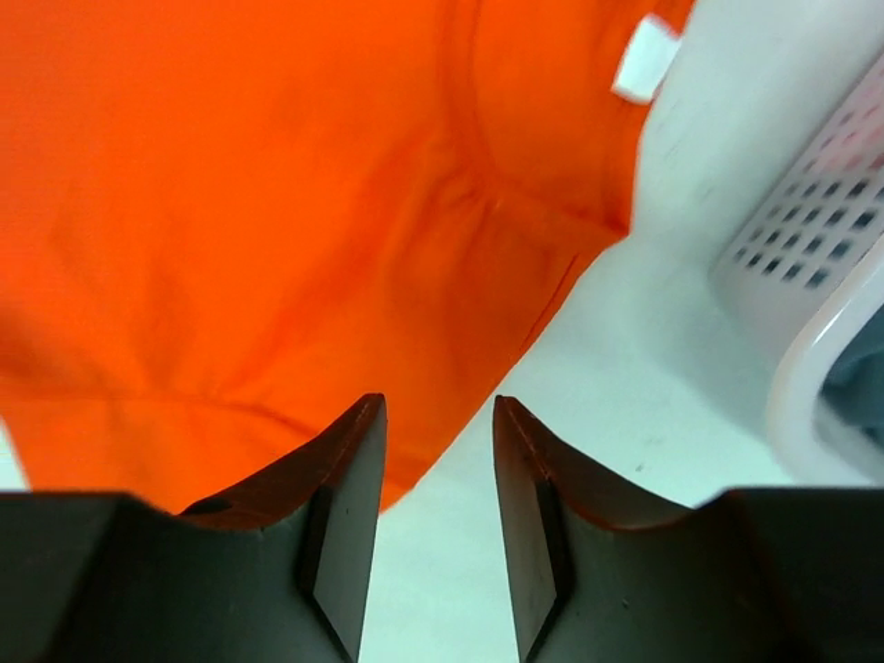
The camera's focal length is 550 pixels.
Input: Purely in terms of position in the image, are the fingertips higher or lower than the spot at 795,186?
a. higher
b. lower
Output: b
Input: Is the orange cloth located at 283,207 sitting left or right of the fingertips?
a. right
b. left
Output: b
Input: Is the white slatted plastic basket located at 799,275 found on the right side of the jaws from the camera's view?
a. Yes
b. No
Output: a
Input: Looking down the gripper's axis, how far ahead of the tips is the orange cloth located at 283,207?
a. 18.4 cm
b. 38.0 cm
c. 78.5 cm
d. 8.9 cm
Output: d
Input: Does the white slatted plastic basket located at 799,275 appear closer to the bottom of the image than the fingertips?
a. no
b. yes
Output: a
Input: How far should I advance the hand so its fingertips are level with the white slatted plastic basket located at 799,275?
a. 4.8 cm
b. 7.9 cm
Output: a
